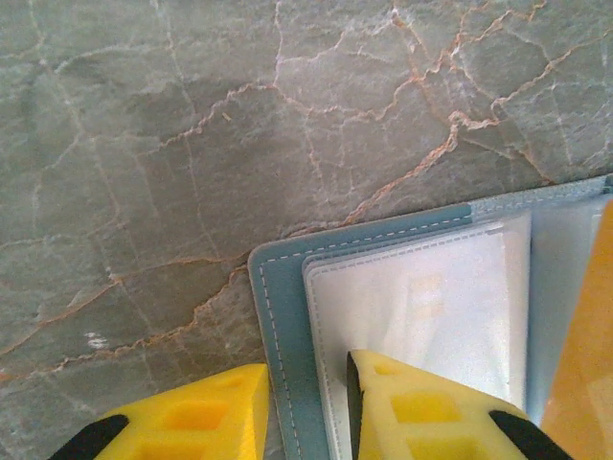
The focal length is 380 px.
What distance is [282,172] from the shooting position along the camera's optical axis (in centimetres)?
8.7

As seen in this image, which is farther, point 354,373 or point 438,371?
point 438,371

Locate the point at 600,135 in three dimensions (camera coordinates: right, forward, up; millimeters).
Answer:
(84, 105, 27)

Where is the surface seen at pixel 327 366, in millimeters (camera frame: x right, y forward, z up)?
(7, 100, -36)

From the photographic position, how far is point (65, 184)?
7.7 centimetres

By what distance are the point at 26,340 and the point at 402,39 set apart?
0.108 metres

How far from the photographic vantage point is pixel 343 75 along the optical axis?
0.278ft

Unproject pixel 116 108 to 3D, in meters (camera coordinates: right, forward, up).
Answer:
(-0.038, 0.076, 0.025)

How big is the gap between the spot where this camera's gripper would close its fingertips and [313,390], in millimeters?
13

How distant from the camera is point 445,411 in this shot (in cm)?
6.8

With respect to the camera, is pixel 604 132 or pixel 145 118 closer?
pixel 145 118

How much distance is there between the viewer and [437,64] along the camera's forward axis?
0.089 meters

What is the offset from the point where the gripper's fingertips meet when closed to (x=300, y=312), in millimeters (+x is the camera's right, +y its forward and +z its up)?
(-2, 2, 14)

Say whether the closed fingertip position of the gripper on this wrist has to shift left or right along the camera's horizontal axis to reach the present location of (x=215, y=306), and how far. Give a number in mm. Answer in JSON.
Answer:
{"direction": "left", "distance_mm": 22}

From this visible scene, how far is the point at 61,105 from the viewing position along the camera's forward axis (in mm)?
73

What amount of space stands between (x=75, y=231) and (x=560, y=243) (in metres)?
0.121

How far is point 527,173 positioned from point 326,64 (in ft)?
0.207

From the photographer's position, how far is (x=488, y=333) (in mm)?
104

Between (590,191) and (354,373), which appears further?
(590,191)

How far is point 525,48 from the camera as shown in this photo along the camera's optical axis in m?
0.093

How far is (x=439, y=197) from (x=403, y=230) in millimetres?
13

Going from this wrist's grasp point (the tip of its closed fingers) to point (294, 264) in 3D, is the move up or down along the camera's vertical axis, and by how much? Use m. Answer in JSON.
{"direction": "up", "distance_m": 0.026}

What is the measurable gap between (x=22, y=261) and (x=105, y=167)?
2.7 cm

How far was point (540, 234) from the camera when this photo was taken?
104 millimetres

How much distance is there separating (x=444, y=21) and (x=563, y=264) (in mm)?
72
